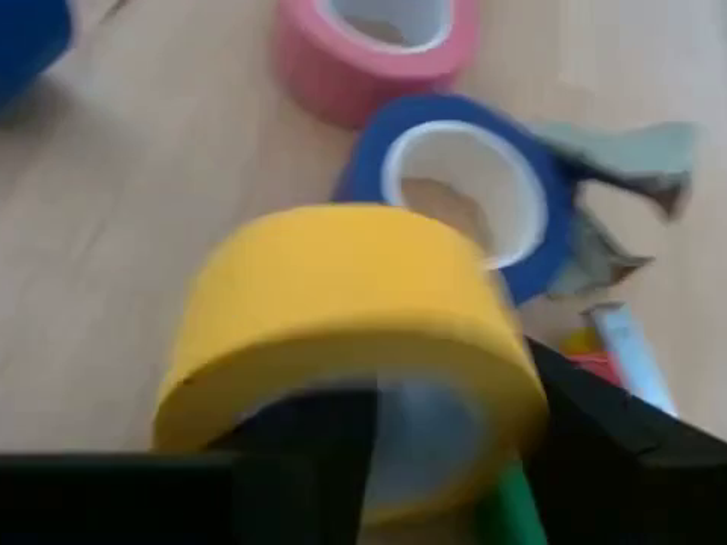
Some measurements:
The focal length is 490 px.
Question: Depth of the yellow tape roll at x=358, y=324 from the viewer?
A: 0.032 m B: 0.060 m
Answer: B: 0.060 m

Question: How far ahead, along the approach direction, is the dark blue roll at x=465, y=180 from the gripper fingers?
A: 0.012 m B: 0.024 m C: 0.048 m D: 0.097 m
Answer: C: 0.048 m

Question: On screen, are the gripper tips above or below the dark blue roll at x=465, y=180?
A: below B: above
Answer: A: below

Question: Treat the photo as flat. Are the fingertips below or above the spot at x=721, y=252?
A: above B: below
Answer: B: below

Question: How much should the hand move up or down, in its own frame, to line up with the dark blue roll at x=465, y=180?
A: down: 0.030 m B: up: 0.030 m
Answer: B: up: 0.030 m

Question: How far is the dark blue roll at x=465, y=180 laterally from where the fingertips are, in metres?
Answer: right: 0.009 m

